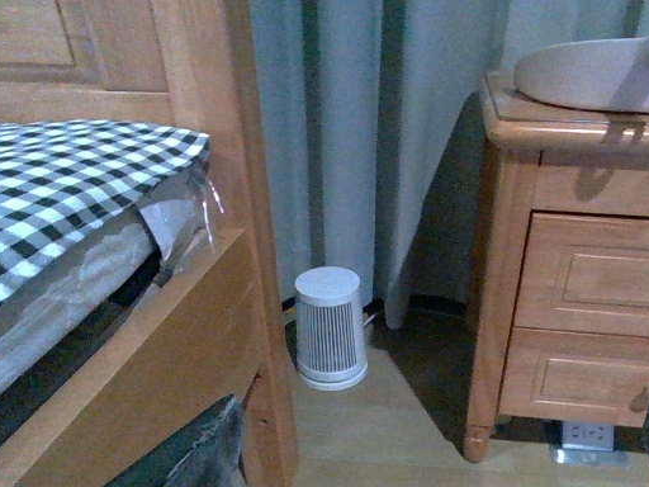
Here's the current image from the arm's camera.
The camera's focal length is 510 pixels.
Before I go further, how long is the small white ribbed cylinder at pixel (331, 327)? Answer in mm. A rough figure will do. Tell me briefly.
Looks like 219 mm.
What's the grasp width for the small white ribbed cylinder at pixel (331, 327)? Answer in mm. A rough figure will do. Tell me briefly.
117 mm
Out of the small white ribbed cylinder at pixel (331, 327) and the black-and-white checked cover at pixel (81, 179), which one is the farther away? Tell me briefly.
The small white ribbed cylinder lies farther out.
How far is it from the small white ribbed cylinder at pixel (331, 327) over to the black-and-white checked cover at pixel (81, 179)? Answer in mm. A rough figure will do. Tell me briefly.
About 563 mm.
